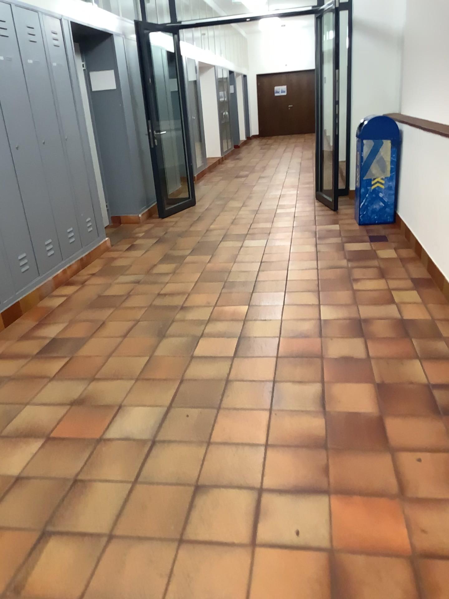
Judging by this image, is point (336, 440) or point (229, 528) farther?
point (336, 440)

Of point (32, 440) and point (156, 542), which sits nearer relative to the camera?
point (156, 542)

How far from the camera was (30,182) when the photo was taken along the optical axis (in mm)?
3795

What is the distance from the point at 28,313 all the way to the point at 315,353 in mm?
2142

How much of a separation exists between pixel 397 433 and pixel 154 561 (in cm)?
111

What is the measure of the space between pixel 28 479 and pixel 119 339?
4.07 feet

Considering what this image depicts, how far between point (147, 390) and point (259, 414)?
626 mm

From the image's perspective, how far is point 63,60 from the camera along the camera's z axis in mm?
4461

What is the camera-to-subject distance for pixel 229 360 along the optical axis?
2783mm

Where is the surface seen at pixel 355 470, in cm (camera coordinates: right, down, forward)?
(51, 68, 190)

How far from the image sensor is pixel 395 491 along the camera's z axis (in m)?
1.78

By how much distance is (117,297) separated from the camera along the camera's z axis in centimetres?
384

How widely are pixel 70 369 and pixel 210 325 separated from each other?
91cm

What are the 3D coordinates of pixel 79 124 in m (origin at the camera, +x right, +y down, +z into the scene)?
(-1.38, -1.62, 4.76)

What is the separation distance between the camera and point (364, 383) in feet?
8.05

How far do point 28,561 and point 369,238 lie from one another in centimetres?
404

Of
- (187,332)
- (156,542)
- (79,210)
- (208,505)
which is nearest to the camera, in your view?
(156,542)

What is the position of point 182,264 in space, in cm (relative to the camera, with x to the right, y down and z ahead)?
(-37, -26, 445)

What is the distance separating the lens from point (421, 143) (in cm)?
421

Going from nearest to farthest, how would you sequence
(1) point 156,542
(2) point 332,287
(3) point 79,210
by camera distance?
1. (1) point 156,542
2. (2) point 332,287
3. (3) point 79,210

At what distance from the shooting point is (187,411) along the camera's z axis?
2350 mm

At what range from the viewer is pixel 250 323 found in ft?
10.6

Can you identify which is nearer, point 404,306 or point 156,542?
point 156,542
